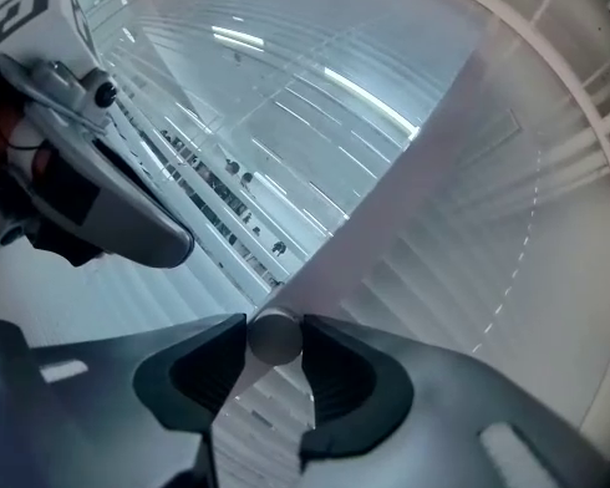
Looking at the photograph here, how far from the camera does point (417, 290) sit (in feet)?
0.471

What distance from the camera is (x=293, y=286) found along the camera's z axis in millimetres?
118

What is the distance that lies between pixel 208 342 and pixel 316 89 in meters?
0.233

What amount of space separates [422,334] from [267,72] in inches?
11.98

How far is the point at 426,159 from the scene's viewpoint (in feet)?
0.458

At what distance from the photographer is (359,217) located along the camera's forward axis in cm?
12.8

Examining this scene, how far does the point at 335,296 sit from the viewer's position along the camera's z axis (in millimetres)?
125

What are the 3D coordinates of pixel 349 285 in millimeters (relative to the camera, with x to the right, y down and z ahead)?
(30, 28, 128)

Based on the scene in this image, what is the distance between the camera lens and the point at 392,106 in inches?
6.43

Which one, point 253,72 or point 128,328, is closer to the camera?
point 128,328

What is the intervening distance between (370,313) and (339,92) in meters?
0.211

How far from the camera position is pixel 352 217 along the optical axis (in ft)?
0.415

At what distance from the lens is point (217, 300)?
13.3cm

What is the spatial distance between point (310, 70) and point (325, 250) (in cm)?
20.6

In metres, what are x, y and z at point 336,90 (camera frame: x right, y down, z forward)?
(0.040, -0.162, 0.164)

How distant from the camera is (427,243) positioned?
0.481 feet

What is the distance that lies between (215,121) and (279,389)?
248 millimetres

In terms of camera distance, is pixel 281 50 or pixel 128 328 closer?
pixel 128 328

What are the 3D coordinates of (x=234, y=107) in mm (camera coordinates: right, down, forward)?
(-70, -143, 157)

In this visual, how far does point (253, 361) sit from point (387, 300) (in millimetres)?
104
